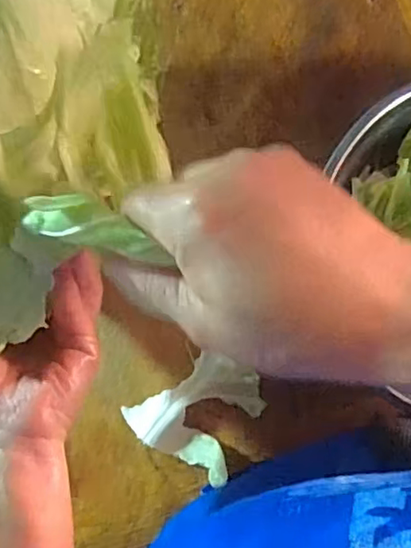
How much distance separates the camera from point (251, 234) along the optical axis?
7.89 inches

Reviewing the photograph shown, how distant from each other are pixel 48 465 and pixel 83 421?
0.14 meters

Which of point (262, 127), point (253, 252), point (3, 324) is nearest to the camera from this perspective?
point (253, 252)

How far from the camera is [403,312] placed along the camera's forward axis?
7.82 inches

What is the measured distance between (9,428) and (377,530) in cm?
19.1

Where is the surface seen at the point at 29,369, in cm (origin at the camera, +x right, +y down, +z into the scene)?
(-9.8, 5.4, 32.9)

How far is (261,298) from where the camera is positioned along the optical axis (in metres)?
0.20

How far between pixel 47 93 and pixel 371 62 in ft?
1.05

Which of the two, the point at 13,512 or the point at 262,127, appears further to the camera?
the point at 262,127

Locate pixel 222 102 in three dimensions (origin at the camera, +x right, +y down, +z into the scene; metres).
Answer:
(0.013, -0.134, 0.476)

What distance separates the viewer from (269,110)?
0.47 meters

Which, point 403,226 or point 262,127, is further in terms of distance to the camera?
point 262,127

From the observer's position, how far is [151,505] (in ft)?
1.45

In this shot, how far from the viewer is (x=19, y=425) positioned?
12.08 inches

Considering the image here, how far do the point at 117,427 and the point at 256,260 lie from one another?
0.30m

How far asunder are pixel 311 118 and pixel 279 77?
0.139ft

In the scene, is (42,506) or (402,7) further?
(402,7)

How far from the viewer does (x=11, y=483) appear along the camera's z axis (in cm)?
30.0

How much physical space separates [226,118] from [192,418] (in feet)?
0.77

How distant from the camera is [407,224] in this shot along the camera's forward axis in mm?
422

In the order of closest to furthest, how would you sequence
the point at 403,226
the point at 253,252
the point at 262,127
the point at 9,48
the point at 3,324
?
the point at 253,252, the point at 9,48, the point at 3,324, the point at 403,226, the point at 262,127

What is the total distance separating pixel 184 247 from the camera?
0.21m

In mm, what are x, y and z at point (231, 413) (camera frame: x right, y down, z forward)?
(20, 106, 448)
